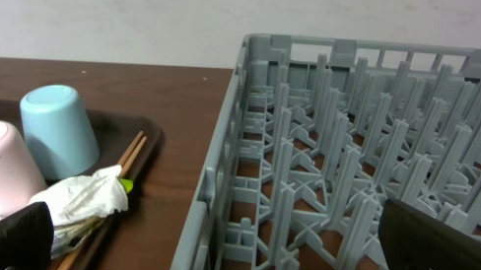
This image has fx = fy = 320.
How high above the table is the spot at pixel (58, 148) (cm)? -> approximately 4.6 cm
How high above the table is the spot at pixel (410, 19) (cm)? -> approximately 10.7 cm
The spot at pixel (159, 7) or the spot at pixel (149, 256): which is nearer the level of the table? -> the spot at pixel (149, 256)
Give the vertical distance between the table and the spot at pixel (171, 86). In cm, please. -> approximately 0.0 cm
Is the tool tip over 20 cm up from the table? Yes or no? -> no
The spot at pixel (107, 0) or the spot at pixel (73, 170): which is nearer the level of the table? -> the spot at pixel (73, 170)
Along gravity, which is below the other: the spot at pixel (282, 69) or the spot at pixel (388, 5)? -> the spot at pixel (282, 69)
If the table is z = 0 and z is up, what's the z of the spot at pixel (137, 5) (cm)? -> approximately 11.2 cm
